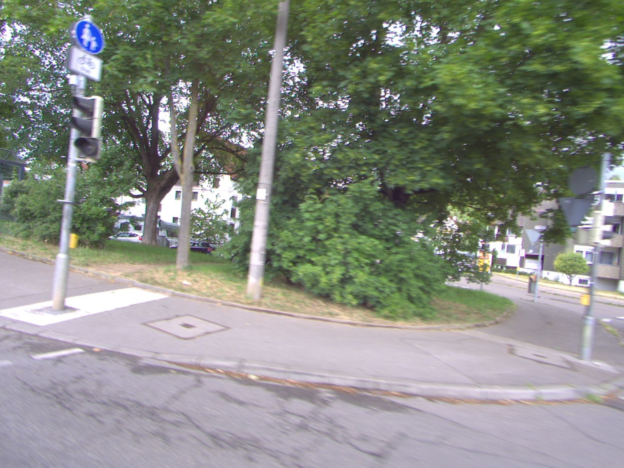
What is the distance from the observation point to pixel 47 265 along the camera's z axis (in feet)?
29.0

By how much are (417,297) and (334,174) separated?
3282mm

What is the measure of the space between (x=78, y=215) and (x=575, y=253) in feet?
125

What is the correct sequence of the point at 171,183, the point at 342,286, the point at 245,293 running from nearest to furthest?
the point at 245,293
the point at 342,286
the point at 171,183

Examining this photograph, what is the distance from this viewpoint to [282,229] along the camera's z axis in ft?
31.2

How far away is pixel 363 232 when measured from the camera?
8.88 m

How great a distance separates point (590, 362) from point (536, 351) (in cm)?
100

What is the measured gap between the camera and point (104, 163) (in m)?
11.7

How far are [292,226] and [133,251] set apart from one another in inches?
342

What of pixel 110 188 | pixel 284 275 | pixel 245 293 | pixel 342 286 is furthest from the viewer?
pixel 110 188

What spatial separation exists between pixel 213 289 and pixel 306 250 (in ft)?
7.30

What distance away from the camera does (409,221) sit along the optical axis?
893cm

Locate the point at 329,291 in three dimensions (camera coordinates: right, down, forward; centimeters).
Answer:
(39, 122, 847)

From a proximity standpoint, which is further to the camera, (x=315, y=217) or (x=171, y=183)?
(x=171, y=183)

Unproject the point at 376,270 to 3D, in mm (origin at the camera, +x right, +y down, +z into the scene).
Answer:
(1464, 805, 8746)

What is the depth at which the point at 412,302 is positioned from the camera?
874 cm

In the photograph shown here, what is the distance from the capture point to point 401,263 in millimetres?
8302

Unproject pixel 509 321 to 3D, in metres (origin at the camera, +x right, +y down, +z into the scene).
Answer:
(5.70, 2.42, 10.96)

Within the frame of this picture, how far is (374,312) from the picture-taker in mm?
8041

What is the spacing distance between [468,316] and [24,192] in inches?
523

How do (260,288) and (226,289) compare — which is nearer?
(260,288)

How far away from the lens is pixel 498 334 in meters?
8.53

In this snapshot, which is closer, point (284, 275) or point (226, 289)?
point (226, 289)
